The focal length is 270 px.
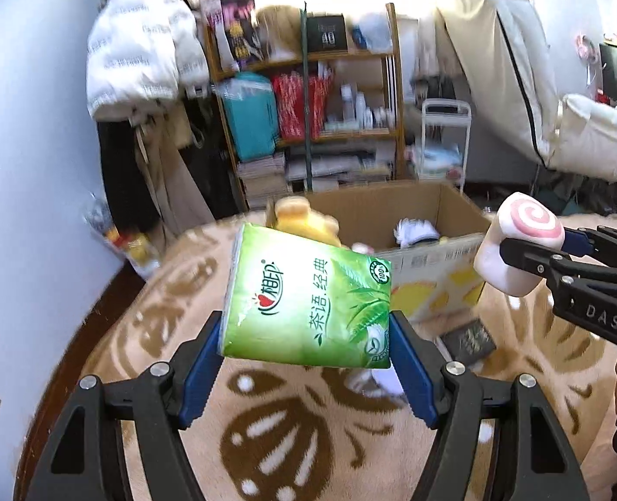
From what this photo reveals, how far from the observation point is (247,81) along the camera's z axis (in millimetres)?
793

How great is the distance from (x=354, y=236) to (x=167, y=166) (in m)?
0.85

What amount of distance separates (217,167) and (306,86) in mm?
517

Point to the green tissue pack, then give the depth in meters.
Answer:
(307, 297), 0.097 meters

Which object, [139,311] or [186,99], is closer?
[139,311]

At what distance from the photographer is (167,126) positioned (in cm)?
83.3

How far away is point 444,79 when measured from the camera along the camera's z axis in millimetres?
659

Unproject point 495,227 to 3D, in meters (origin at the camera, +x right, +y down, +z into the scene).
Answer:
(0.123, -0.014, 0.145)

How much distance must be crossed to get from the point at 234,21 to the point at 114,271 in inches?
45.09

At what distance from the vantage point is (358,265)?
0.369 feet

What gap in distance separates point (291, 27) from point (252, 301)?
1.02 m

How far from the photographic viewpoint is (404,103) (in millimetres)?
897

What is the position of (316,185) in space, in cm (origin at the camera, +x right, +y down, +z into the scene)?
(3.5, -26.9, 108.3)

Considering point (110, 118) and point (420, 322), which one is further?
point (110, 118)

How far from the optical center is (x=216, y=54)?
73.8 cm

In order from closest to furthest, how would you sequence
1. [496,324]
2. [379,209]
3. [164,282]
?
[496,324], [379,209], [164,282]

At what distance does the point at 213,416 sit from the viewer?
0.22 metres

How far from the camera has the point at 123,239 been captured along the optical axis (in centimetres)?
87.5
